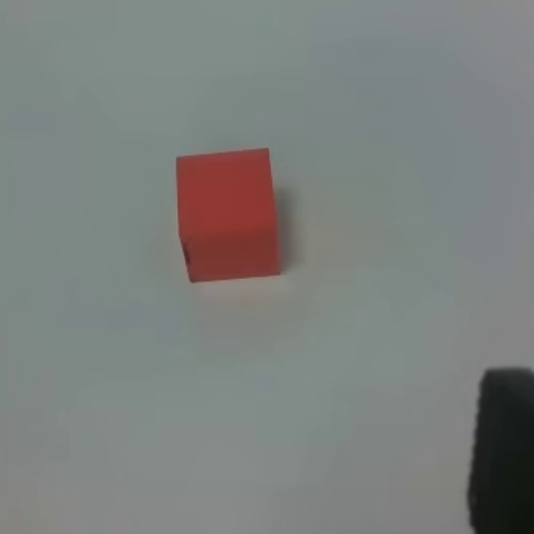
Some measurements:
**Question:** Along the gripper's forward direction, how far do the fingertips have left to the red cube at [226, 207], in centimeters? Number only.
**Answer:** 23.8

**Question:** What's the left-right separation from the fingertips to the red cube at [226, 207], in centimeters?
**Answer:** 3.1 right

